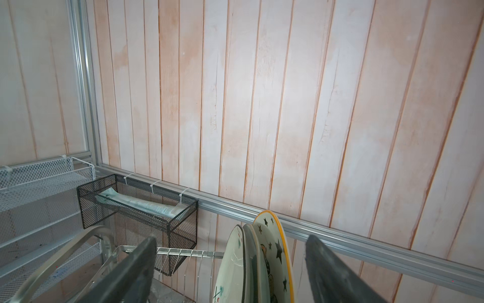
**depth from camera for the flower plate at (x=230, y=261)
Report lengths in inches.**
11.5 inches

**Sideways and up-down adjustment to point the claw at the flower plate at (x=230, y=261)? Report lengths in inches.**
0.2 inches to the left, 8.1 inches down

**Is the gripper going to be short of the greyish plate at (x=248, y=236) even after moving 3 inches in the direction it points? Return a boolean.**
true

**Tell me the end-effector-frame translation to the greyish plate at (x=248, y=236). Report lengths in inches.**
0.8 inches to the right, 4.5 inches down, 3.7 inches forward

